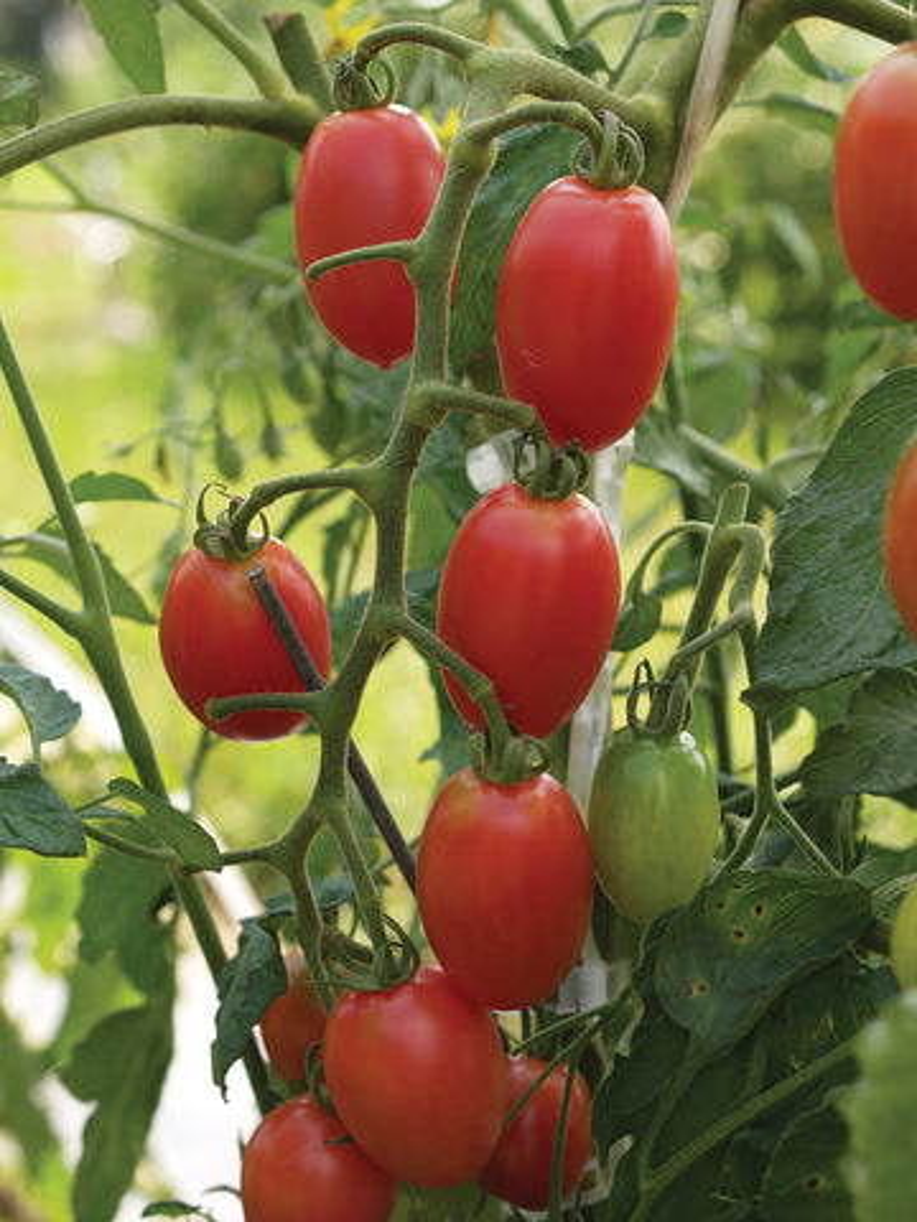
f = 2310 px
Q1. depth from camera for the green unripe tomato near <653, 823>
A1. 39.8 centimeters

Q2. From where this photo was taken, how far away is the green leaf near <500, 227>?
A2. 43.3 centimeters

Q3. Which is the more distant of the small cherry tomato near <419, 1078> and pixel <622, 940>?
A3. pixel <622, 940>

